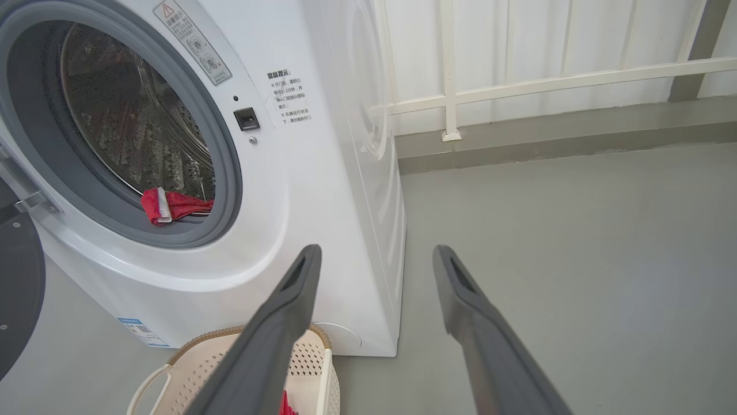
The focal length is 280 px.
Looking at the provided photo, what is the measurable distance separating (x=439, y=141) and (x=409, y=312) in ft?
2.668

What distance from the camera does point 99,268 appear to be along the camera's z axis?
479mm

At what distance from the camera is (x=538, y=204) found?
82.2 centimetres

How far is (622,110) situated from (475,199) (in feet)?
2.462

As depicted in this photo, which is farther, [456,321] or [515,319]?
[515,319]

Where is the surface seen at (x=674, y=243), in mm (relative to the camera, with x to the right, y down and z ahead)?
(676, 28, 609)

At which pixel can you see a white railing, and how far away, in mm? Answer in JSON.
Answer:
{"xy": [517, 86], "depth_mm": 1073}

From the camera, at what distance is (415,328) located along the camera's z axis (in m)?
0.586

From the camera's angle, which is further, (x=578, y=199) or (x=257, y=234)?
(x=578, y=199)

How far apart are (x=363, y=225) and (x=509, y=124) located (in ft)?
3.662

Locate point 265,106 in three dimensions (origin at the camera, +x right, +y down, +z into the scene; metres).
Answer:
(-0.100, -0.118, 0.268)

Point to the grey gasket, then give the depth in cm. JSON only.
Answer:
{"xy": [169, 206], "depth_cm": 49.5}

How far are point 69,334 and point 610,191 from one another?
1.647m

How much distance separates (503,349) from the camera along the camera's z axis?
72 mm

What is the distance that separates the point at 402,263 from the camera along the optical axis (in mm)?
705

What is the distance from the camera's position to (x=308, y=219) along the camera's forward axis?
34.4 centimetres

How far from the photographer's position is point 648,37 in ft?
3.053

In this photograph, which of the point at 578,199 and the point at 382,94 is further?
the point at 578,199

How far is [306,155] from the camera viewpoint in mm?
294
